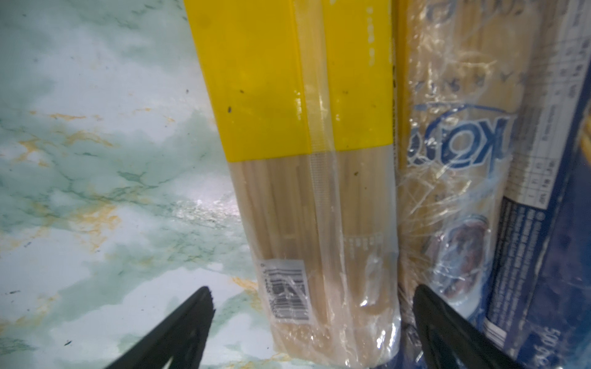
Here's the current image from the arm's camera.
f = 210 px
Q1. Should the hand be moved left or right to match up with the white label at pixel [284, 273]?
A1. left

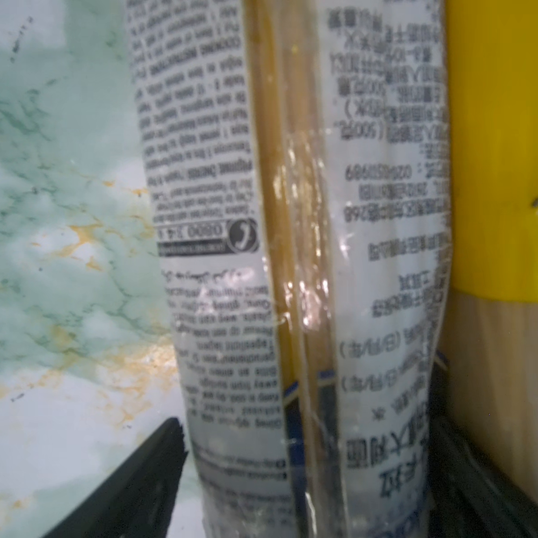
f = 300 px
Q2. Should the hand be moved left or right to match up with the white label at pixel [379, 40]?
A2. right

